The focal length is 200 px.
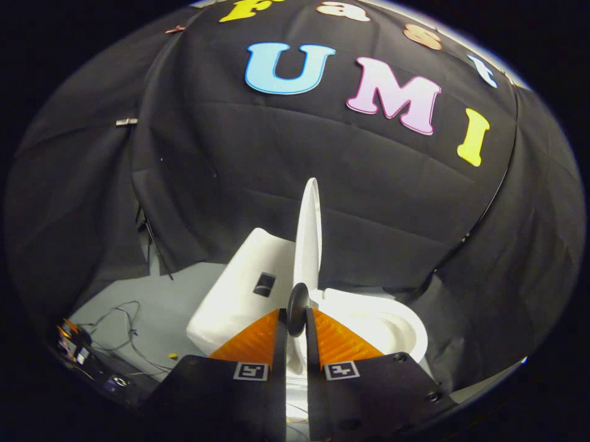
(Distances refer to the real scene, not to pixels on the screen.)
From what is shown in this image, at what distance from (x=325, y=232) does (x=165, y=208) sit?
0.94 m

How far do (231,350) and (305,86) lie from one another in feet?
2.82

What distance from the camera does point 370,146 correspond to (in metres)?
0.70

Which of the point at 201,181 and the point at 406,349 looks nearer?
the point at 406,349

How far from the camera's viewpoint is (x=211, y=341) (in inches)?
10.14

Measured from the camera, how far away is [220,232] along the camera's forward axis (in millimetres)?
1085

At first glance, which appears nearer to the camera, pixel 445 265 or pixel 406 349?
pixel 406 349

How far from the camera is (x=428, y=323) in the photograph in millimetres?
982

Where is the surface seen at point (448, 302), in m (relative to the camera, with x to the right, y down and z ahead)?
(1.008, 0.614, 0.883)

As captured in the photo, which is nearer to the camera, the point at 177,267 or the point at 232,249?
the point at 232,249

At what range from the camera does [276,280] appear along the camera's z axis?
0.46 m

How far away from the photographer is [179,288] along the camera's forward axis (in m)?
1.27

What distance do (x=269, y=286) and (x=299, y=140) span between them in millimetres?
625

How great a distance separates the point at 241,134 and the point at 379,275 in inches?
45.46

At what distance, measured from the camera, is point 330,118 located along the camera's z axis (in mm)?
659

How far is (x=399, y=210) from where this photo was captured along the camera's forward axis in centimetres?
82.7

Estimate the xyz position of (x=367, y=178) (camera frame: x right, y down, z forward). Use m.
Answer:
(0.305, -0.204, 0.775)

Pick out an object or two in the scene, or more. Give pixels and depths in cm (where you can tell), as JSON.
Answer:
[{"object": "small dark round knob", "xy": [297, 305]}, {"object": "white bowl", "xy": [390, 326], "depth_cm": 59.7}, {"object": "toilet lid", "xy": [309, 236]}, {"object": "small square black-and-white marker", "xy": [251, 371]}, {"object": "pale grey floor", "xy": [163, 294], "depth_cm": 118.0}, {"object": "black cloth wall", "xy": [243, 159], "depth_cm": 80.9}]
